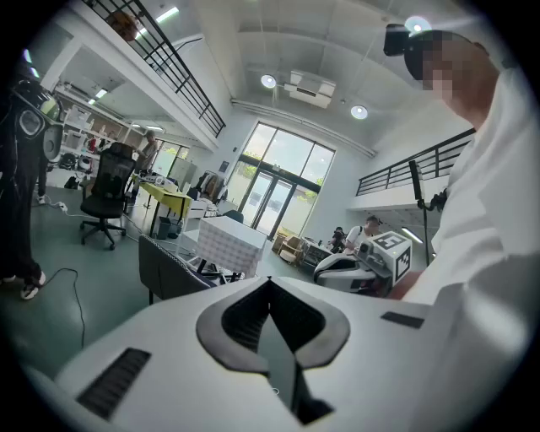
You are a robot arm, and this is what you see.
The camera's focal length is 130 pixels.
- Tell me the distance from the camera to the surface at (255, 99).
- 13.4 feet.
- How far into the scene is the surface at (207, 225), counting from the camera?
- 3.8 feet.
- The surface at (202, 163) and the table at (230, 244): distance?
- 14.9 feet.
